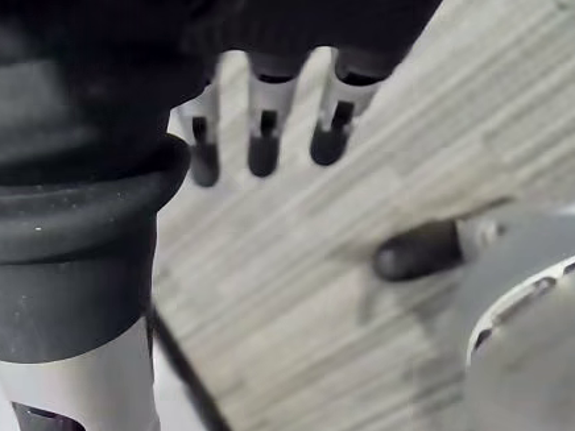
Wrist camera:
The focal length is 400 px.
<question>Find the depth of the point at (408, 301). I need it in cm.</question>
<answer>54.0</answer>
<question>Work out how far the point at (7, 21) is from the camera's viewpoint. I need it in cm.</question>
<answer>3.9</answer>
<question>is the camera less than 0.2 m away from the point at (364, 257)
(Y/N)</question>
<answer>N</answer>
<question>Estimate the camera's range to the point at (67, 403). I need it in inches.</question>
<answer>2.5</answer>
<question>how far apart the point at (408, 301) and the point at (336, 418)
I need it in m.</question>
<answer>0.194</answer>
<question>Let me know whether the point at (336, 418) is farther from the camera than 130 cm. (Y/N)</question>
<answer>N</answer>
